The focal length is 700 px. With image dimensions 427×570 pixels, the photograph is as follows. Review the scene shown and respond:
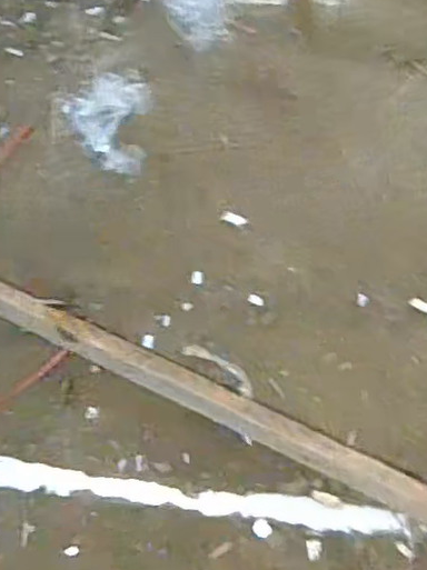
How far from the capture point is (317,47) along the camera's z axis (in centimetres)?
168.2

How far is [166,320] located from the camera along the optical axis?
148.8 cm

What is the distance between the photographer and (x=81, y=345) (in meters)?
1.421

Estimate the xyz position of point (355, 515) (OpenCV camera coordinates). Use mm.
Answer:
(263, 426, 1267)

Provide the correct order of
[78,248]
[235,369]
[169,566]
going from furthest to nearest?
[78,248], [235,369], [169,566]

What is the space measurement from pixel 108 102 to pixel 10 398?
2.462ft

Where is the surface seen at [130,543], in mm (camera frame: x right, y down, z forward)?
(-153, 484, 1313)

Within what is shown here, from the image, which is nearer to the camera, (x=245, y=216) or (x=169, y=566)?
(x=169, y=566)

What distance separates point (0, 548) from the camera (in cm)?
135.0

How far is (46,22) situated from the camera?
6.167 feet

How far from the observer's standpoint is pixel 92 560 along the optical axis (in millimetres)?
1302

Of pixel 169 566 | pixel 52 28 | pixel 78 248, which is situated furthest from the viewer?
pixel 52 28

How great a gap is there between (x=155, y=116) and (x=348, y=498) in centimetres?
101.2

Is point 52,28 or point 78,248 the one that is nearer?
point 78,248

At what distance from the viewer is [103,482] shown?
53.37 inches

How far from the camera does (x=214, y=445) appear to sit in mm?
1358

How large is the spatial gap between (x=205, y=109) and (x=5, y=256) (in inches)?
23.31

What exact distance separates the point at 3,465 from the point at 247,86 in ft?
3.410

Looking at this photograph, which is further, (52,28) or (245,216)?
(52,28)

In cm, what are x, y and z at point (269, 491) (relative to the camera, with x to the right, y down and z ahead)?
(10.8, 39.4, 131.5)

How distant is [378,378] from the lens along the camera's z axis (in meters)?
1.406

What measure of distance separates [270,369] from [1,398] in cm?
55.2

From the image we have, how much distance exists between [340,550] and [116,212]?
0.880 metres
